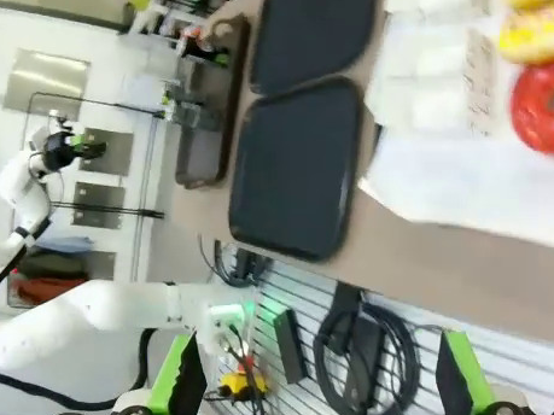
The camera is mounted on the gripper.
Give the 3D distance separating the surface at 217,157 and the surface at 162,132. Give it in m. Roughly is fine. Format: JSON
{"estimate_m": 3.56}

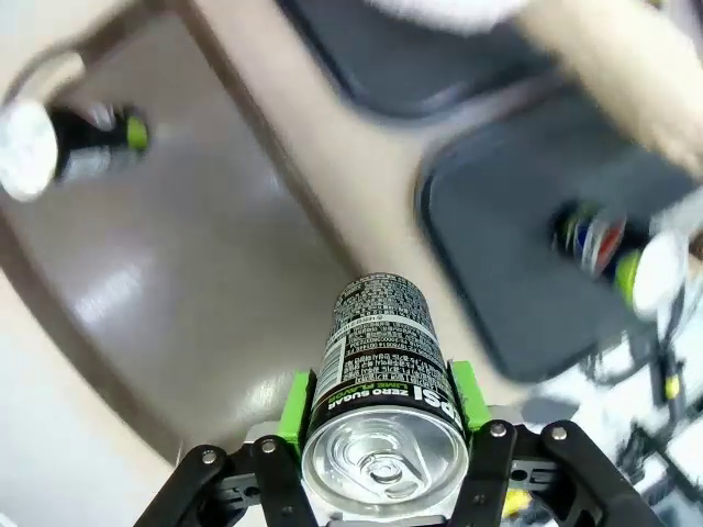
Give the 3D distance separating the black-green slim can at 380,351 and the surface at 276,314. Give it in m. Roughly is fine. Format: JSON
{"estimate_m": 0.20}

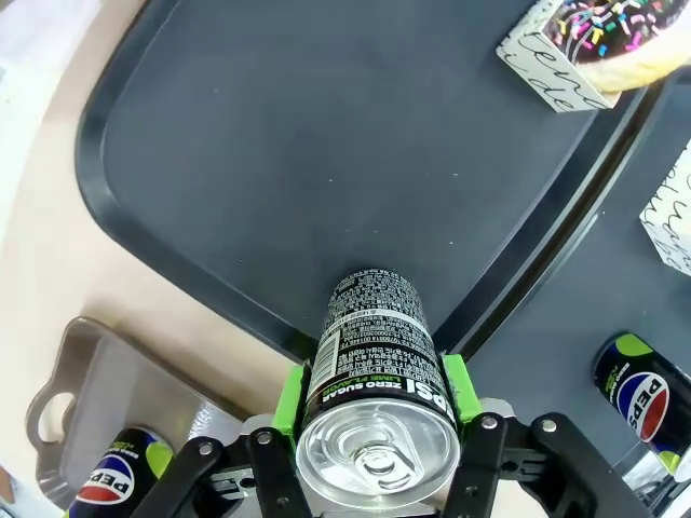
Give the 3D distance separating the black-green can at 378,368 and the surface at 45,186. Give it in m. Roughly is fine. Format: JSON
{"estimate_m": 0.24}

